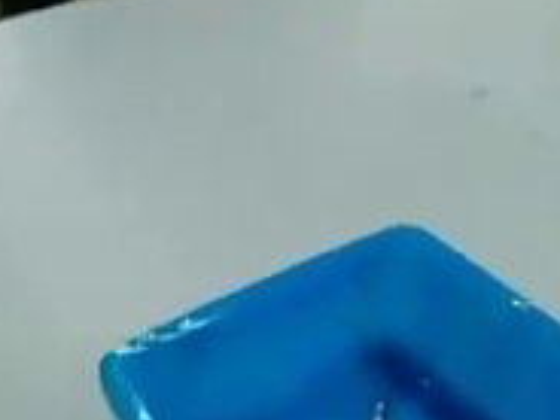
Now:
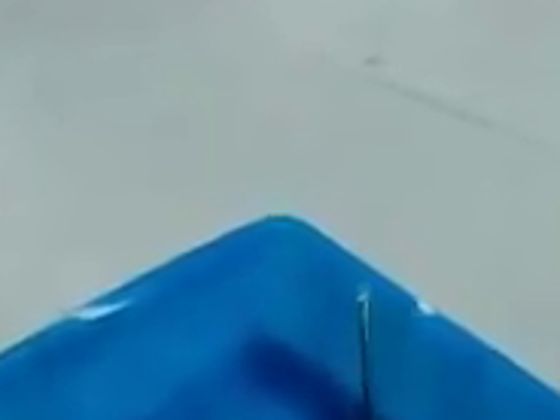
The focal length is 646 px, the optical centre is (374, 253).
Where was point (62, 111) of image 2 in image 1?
[177, 118]
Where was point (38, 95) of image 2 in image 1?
[152, 102]
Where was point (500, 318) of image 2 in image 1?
out of view
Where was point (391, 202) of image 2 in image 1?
[494, 224]
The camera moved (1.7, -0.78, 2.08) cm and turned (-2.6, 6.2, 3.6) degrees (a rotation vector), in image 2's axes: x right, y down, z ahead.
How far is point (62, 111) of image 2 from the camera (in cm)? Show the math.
Same point in image 1: (177, 118)
Lens distortion: too large to triangulate
Depth ≈ 36.3 cm
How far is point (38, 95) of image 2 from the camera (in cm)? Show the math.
Same point in image 1: (152, 102)
Lens distortion: too large to triangulate
Depth ≈ 38.0 cm
